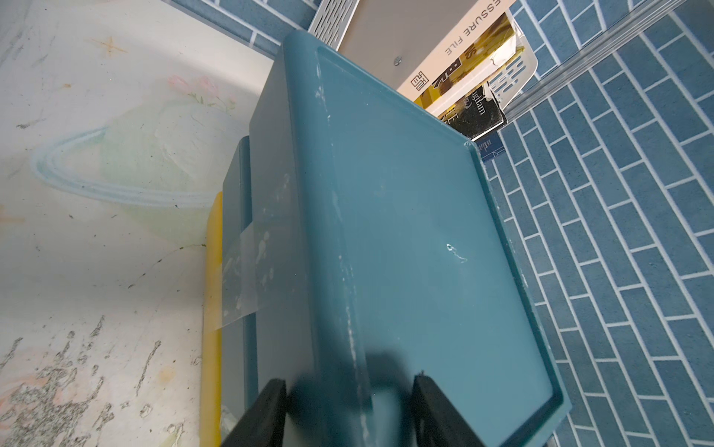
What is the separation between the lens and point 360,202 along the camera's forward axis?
0.376 ft

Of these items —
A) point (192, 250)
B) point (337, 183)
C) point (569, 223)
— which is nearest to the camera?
point (337, 183)

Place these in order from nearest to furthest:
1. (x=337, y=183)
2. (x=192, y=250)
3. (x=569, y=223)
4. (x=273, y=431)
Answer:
(x=273, y=431) → (x=337, y=183) → (x=192, y=250) → (x=569, y=223)

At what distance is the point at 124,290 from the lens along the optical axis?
23.0 centimetres

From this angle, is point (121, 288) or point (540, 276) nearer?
point (121, 288)

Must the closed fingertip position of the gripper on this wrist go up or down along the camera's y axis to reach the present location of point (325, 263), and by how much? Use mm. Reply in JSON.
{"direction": "up", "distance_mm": 42}

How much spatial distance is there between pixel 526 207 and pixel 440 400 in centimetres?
75.9

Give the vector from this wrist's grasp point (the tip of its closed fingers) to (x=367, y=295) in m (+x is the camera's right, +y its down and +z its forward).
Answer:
(0.007, -0.030, 0.002)

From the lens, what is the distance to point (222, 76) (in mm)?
376

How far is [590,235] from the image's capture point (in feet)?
1.863

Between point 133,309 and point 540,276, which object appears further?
point 540,276

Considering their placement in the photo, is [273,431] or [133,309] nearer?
[273,431]

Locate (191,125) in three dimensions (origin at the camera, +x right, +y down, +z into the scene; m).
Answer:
(-0.202, -0.135, 0.320)

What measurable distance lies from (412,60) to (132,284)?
330 mm

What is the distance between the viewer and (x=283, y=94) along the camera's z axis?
117 millimetres

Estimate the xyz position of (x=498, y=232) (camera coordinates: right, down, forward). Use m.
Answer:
(0.123, -0.005, 0.205)

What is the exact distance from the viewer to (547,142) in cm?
65.1

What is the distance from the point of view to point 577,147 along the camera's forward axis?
0.600 metres

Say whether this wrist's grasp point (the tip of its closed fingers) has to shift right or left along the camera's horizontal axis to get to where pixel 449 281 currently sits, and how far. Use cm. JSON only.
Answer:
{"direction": "right", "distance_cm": 5.5}

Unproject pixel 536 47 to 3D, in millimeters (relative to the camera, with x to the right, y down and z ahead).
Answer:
(430, -410, 572)

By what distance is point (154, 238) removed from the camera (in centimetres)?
25.6

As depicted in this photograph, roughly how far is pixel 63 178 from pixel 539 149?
2.954 ft

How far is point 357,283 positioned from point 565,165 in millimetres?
766

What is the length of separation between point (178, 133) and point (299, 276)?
12.52 inches

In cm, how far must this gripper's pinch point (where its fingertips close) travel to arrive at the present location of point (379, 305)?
2.8

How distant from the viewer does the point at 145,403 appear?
214 millimetres
